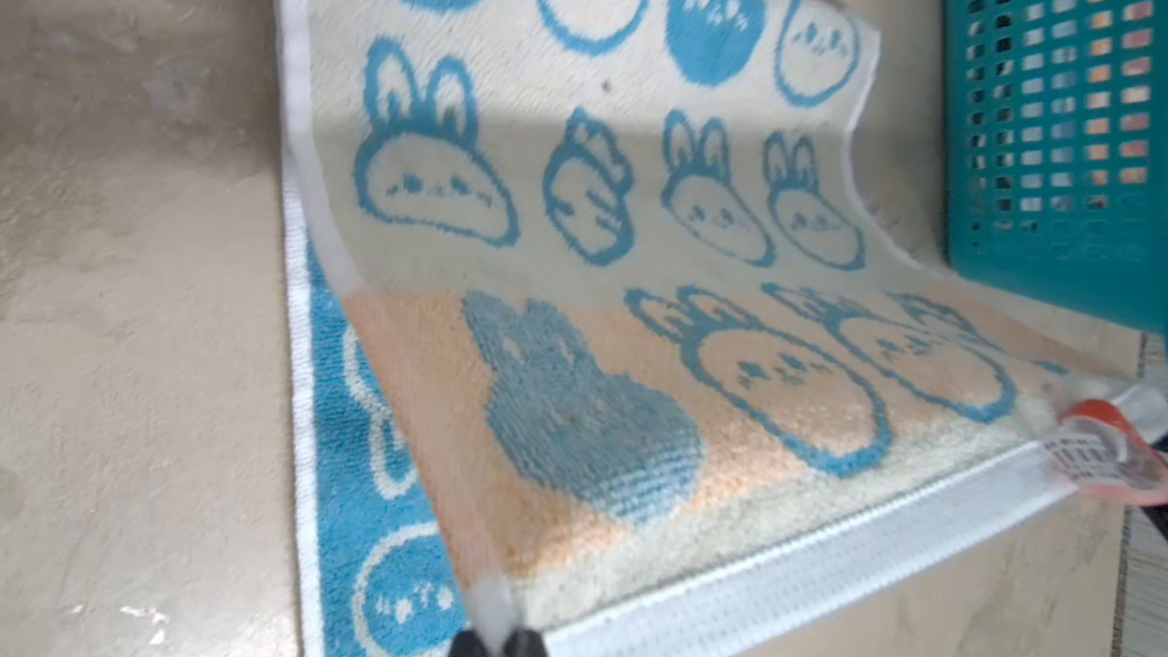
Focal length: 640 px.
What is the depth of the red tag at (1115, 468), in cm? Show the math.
Actual span ≈ 3.1 cm
Edges: (1066, 414), (1149, 505)
Apparent span = √((1149 - 1066)² + (505 - 414)²) = 123 px
Depth = focal length × actual span / apparent span = 640 × 3.1 / 123 = 16.1 cm
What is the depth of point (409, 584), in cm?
21.2
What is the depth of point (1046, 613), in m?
0.47
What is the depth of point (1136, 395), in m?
0.20
